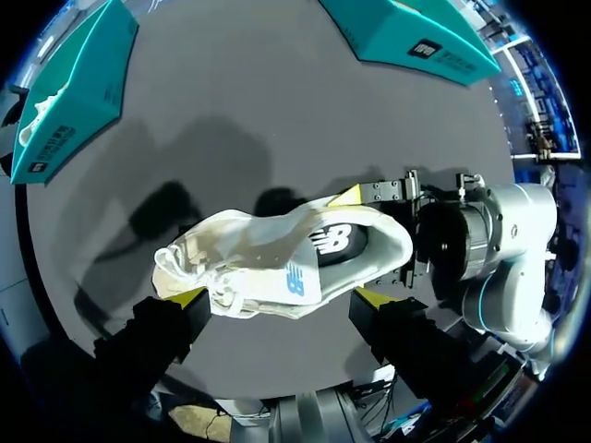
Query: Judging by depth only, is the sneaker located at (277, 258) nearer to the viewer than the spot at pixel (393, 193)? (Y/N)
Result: Y
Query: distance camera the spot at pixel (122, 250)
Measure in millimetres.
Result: 229 millimetres
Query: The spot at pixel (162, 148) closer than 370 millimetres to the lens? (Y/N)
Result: Y
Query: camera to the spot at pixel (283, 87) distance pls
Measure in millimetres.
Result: 224 millimetres
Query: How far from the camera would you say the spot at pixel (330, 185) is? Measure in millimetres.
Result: 247 millimetres
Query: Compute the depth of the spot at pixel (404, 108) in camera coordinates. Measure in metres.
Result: 0.242 metres
